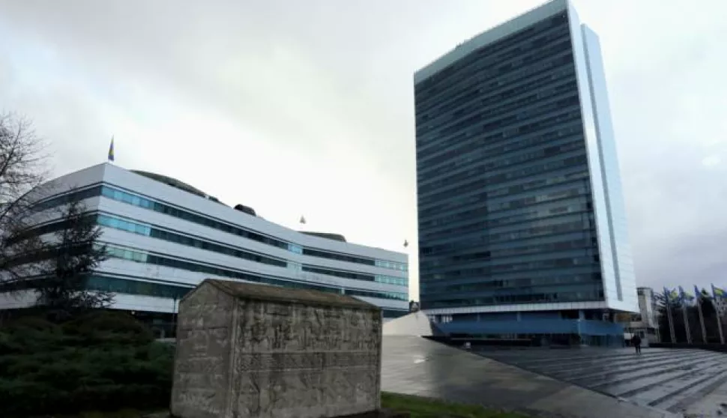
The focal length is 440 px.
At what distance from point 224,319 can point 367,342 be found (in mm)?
3908

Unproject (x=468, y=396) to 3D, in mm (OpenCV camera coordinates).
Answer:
(3941, 7026, 16594)

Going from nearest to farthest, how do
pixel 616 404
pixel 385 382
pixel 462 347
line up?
pixel 616 404, pixel 385 382, pixel 462 347

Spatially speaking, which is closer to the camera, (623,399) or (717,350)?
(623,399)

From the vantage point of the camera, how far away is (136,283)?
54.4m

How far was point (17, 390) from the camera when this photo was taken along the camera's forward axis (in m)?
8.91

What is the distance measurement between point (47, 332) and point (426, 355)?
87.1 ft

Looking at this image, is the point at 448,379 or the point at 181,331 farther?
the point at 448,379

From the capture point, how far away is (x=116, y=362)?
458 inches

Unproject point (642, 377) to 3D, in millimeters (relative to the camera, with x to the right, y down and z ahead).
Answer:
(15465, 9321, 24562)

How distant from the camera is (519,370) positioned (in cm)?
2506

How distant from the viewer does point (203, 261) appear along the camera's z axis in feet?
211

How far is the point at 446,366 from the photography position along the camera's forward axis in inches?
1070

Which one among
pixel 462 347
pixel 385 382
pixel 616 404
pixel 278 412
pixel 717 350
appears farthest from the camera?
pixel 717 350

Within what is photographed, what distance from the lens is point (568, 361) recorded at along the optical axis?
3484cm

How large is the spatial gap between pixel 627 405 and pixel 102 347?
17546 millimetres

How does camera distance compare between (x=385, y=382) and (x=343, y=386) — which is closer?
(x=343, y=386)

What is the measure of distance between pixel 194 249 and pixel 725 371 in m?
59.3

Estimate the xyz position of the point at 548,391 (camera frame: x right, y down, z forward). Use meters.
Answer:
(7.56, 7.43, 18.06)

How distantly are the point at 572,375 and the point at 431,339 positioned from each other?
3687cm

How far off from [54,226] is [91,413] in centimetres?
5003

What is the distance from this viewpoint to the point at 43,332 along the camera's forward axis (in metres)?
14.1

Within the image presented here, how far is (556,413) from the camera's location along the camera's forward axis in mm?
13734
